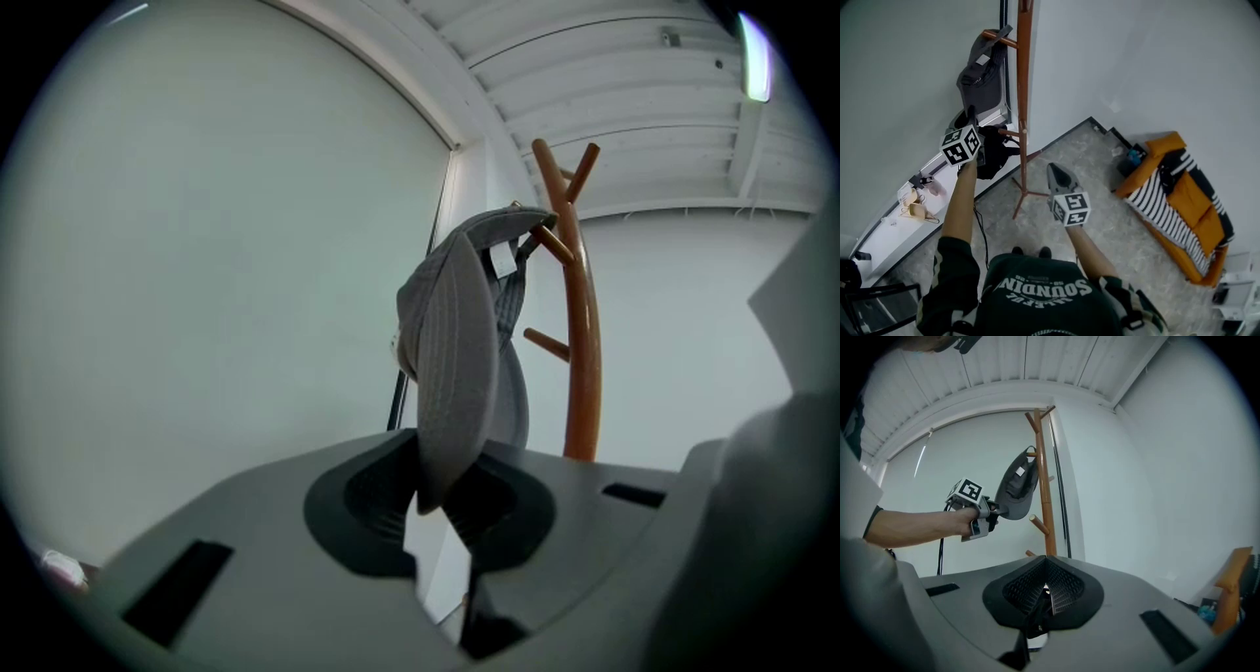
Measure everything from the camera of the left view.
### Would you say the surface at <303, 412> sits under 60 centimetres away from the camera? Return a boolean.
True

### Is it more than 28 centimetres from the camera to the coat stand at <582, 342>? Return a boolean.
False

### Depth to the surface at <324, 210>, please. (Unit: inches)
Approx. 17.3 inches.

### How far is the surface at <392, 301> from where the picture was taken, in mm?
Approx. 615 millimetres.

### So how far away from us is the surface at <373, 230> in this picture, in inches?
Approx. 21.9 inches.

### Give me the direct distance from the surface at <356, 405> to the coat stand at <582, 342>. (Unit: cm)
Approx. 52.0 centimetres.

